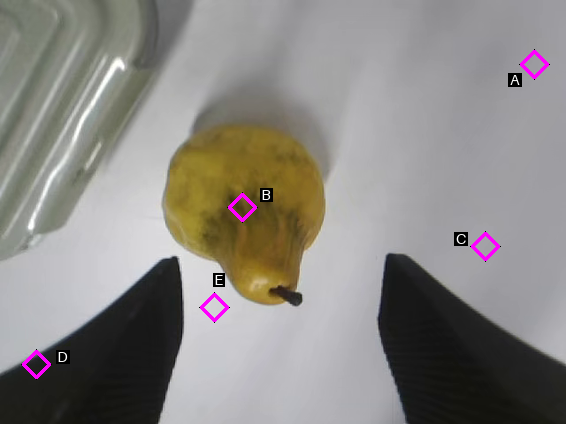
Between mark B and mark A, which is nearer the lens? mark B
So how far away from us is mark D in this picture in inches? 2.8
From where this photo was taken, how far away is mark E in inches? 10.1
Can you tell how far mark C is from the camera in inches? 9.7
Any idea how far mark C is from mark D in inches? 9.1
